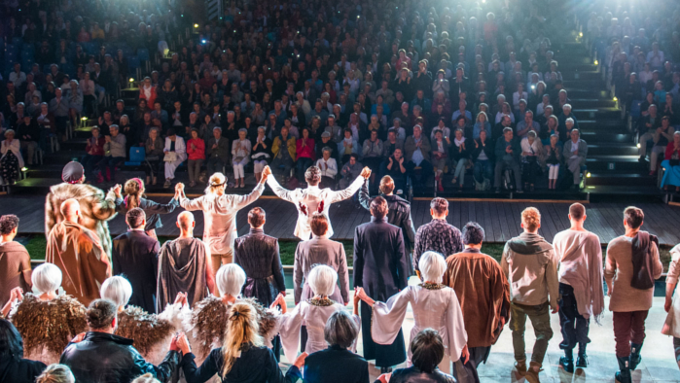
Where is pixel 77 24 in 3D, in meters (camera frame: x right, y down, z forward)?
(-6.09, -3.87, 16.66)

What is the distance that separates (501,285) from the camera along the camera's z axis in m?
4.75

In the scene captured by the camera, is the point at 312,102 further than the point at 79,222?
Yes

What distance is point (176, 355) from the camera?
355 centimetres

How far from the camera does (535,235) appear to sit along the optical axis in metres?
4.98

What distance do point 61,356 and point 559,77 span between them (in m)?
11.4

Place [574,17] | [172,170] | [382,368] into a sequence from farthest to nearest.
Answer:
[574,17]
[172,170]
[382,368]

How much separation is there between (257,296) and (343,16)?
12653 mm

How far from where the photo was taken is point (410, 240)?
6.17 m

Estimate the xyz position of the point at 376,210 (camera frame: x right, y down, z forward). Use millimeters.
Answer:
(292, 149, 5412)

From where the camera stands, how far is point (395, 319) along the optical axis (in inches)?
176

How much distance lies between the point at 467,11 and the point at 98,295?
43.3 ft

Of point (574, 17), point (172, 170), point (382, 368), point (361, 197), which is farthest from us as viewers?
point (574, 17)

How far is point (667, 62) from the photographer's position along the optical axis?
1271 centimetres

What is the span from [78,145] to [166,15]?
523cm

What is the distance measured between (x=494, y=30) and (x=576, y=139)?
451 centimetres

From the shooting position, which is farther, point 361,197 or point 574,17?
point 574,17

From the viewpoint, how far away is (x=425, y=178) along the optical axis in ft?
37.6

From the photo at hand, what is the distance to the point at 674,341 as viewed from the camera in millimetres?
4856

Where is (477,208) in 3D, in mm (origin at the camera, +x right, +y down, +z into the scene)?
(2181, 270, 10867)

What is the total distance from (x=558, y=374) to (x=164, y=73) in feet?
39.4

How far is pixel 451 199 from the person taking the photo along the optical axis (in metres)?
11.4
